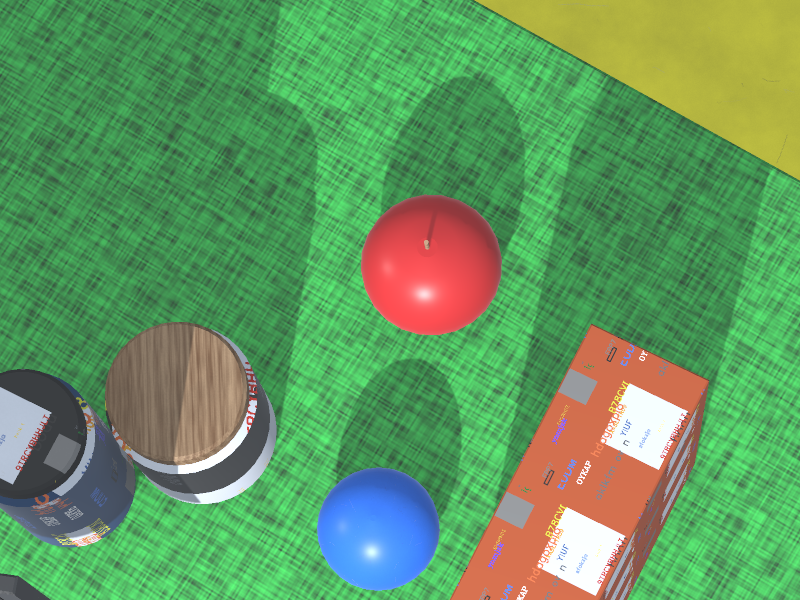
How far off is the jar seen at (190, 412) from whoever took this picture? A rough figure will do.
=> 1.4 meters
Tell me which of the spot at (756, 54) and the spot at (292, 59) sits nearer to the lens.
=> the spot at (292, 59)
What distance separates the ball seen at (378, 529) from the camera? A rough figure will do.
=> 1.4 meters
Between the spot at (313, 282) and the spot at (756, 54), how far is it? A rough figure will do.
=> 0.9 meters
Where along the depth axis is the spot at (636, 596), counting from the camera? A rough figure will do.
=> 1.5 meters
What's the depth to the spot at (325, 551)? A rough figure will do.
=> 1.4 meters
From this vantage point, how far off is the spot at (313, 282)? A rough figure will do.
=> 1.5 meters
